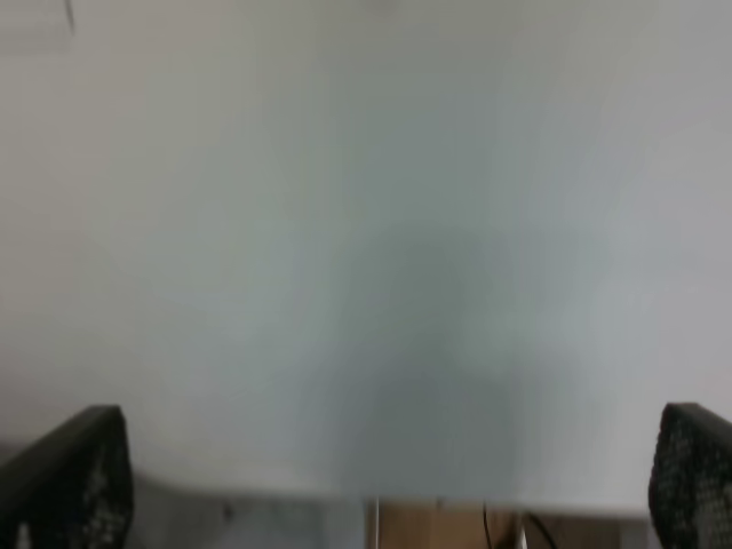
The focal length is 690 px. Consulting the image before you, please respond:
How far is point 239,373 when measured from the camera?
0.995 feet

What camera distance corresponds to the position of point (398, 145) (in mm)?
259

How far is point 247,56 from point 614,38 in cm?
12.7

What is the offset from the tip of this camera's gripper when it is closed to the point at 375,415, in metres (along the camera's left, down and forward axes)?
(-0.001, 0.032, 0.189)

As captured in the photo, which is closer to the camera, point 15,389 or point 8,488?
point 8,488

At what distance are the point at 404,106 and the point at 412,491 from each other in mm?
178

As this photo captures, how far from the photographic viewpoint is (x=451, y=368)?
297mm

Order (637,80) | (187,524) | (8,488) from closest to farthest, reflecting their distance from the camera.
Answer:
(8,488) < (637,80) < (187,524)

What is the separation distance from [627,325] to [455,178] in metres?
0.094

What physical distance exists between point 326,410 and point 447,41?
0.162m

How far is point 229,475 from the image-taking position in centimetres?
32.7

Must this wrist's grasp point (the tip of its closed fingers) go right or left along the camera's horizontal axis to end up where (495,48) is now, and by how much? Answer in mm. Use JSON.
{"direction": "right", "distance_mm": 42}

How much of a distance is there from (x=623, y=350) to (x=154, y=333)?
19.6 centimetres

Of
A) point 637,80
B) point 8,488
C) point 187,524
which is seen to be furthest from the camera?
point 187,524

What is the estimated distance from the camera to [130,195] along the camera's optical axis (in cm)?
27.2

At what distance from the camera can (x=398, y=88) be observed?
0.250m

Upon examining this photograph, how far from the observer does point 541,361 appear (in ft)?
0.965

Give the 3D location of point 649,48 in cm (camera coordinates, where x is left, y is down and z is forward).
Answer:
(-9.6, -7.8, 24.1)

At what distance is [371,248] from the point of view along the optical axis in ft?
0.906

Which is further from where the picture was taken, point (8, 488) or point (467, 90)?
point (467, 90)

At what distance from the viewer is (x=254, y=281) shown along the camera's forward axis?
284 millimetres

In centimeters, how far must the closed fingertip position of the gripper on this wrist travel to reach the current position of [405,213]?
15.9

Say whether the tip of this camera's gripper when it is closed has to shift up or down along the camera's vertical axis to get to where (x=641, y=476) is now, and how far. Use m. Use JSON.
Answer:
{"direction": "down", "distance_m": 0.060}

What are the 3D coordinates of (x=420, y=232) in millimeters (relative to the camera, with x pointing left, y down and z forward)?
(-20, -17, 272)

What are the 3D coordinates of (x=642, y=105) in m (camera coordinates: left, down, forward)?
(-0.097, -0.060, 0.249)

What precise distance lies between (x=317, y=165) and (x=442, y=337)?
3.51 inches
